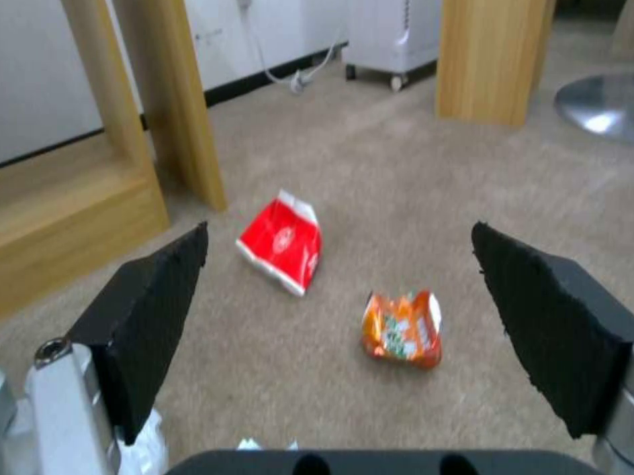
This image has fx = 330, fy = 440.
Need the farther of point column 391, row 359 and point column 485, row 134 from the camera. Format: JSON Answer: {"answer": "point column 485, row 134"}
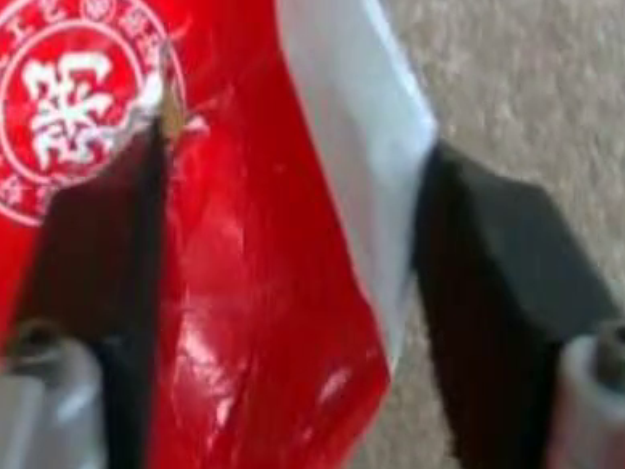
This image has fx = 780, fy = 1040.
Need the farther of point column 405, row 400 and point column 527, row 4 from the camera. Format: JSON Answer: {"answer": "point column 527, row 4"}
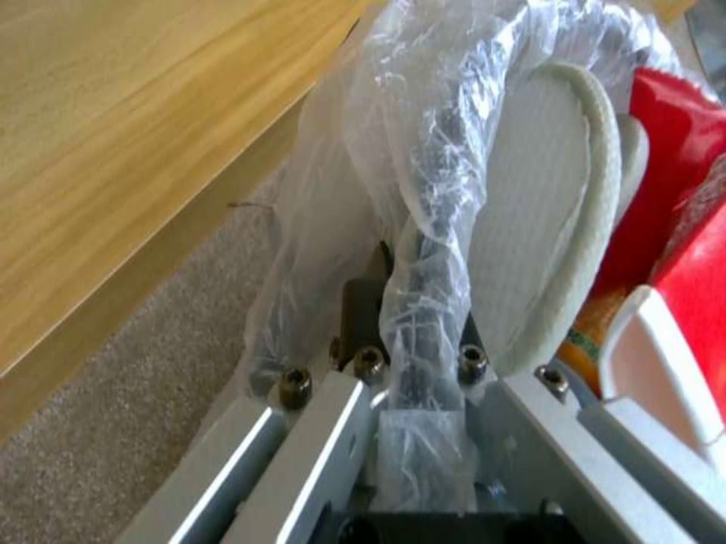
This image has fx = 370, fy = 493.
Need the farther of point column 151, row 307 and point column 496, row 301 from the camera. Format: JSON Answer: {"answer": "point column 151, row 307"}
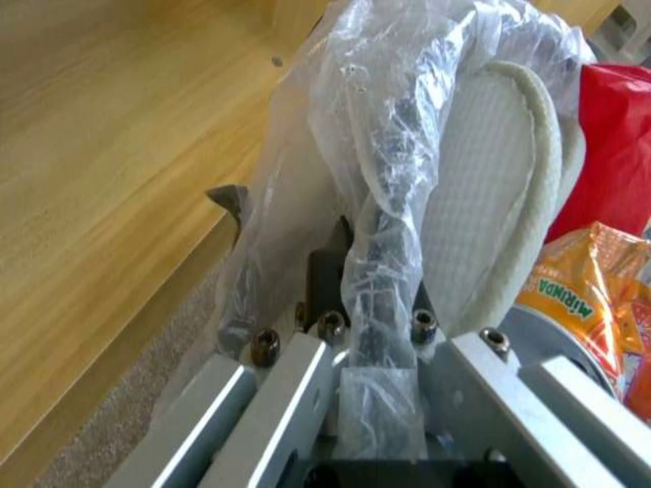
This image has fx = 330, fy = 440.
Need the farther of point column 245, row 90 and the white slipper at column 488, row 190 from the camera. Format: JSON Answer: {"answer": "point column 245, row 90"}
